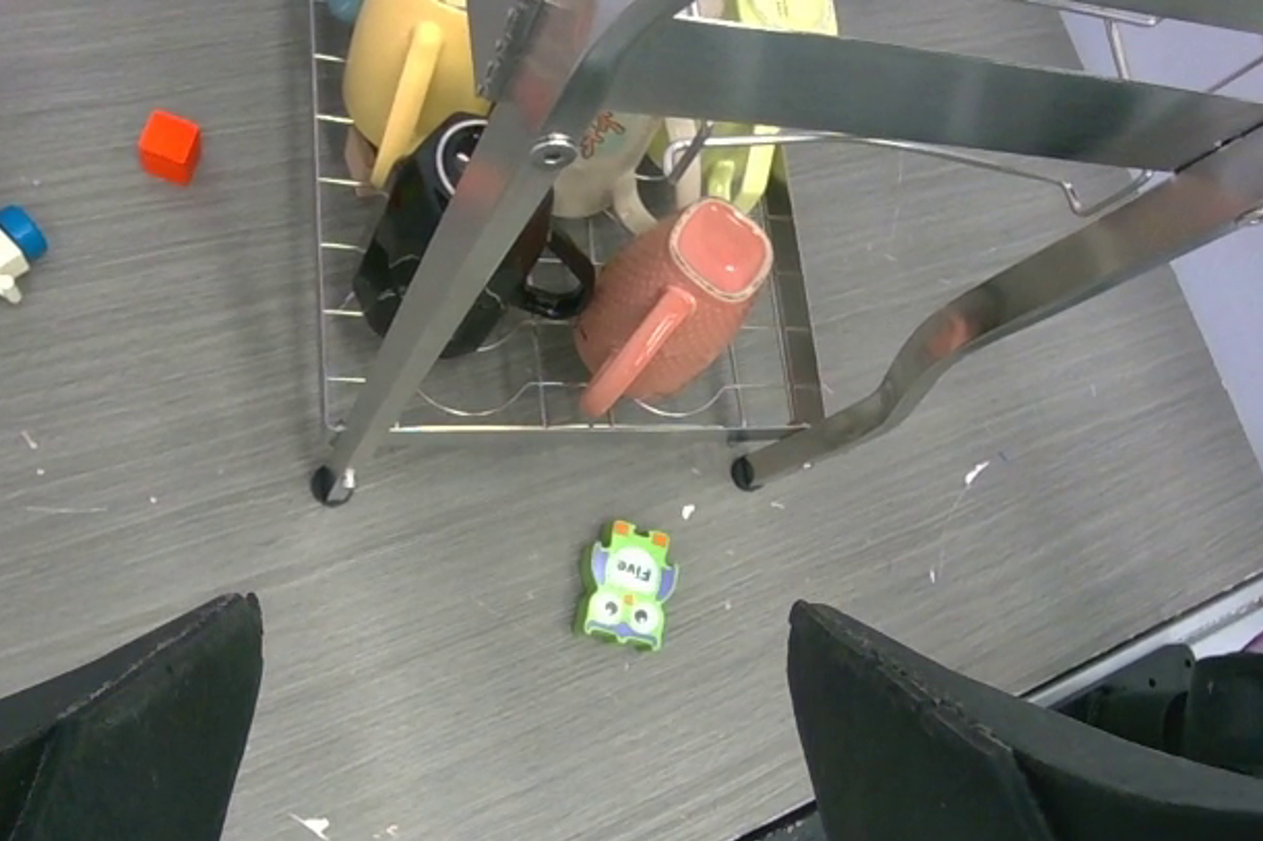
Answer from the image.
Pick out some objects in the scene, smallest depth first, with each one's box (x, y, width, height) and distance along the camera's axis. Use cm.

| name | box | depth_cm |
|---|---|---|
| black mug | [353, 114, 242, 243] | 37.6 |
| yellow mug | [343, 0, 145, 188] | 41.8 |
| pink mug | [575, 198, 198, 221] | 42.3 |
| orange cube | [138, 110, 63, 76] | 48.4 |
| green owl toy | [579, 521, 99, 130] | 52.0 |
| metal dish rack | [310, 0, 515, 440] | 54.6 |

